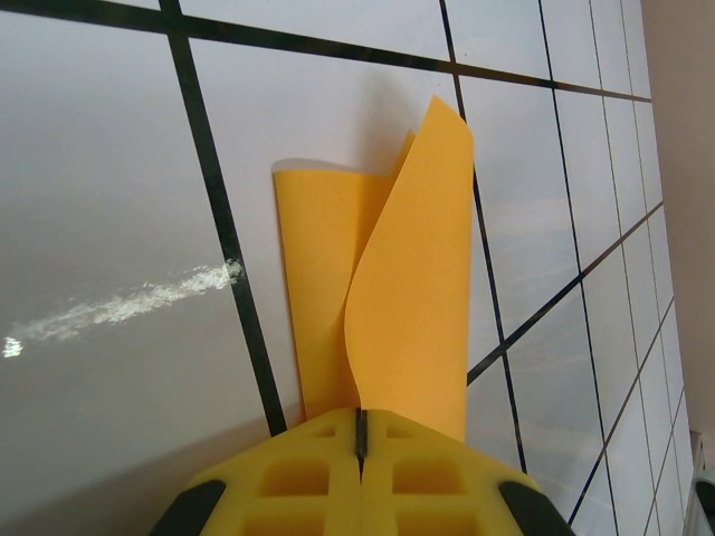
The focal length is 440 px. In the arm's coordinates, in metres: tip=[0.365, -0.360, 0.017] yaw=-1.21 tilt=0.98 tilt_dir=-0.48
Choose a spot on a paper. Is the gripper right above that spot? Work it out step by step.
Paper: pixel (375, 246)
Spot straight below the gripper: (333, 425)
Error right in the picture ≈ 0.005 m
Error up in the picture ≈ 0.041 m
Picture right, in the arm's axes = (cos(yaw), sin(yaw)) = (cos(-1.21), sin(-1.21)) = (0.353, -0.936)
Picture up, in the arm's axes = (-sin(yaw), cos(yaw)) = (0.936, 0.353)
Move = error right · picture right + error up · picture up = 0.005 · (0.353, -0.936) + 0.041 · (0.936, 0.353) = (0.040, 0.010) m
Target = tip + move = (0.365, -0.360) + (0.040, 0.010) = (0.405, -0.350) m
Distance to move = √(0.040² + 0.010²) = 0.041 m
Lined up (within 0.02 m)? 0.041 ≥ 0.02, so no
